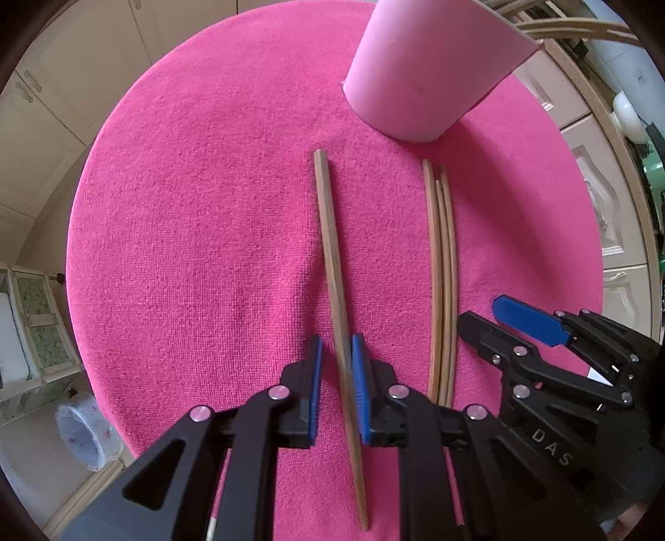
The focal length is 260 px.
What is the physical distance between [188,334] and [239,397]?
0.133 ft

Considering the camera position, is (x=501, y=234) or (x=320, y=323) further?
(x=501, y=234)

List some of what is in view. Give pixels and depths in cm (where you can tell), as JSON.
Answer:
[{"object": "single brown chopstick", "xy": [331, 257], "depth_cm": 12.3}, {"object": "white bin", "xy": [89, 432]}, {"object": "pink round cloth", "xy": [200, 232], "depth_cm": 11.4}]

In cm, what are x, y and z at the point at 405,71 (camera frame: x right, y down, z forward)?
(3.7, -10.9, 9.8)

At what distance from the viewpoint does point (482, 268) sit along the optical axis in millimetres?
149

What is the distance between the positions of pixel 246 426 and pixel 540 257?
0.762 ft

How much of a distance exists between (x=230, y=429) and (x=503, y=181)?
0.228 meters

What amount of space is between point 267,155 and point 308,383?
0.114 m

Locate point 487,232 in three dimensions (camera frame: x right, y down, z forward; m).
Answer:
(0.105, -0.032, 0.152)

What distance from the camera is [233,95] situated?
119 millimetres

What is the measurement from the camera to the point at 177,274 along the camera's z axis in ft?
0.360

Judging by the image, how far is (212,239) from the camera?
0.377 feet

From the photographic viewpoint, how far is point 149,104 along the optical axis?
0.345 feet

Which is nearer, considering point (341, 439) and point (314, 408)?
point (314, 408)

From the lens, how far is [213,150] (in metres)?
0.117

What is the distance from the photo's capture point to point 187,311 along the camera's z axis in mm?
110

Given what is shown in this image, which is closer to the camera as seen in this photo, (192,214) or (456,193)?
(192,214)

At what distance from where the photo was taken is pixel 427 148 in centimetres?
14.8
